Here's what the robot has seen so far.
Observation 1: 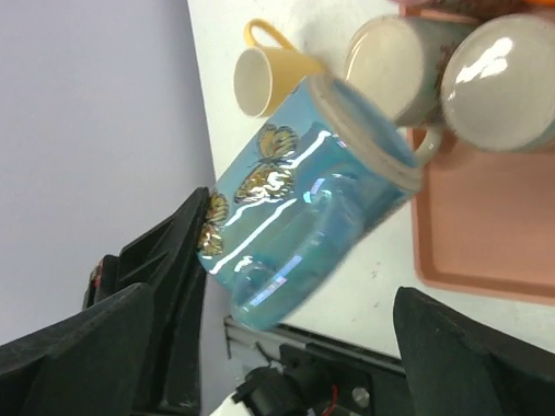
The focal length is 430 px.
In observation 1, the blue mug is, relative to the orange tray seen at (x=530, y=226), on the left.
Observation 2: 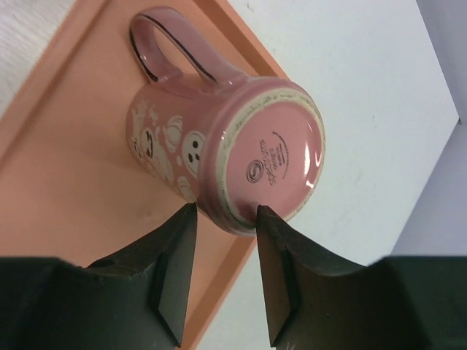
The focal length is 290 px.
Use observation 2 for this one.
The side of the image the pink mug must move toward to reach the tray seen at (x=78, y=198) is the left.
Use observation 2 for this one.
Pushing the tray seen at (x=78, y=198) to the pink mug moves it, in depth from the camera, closer
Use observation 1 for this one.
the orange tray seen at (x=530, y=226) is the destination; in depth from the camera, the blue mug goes farther
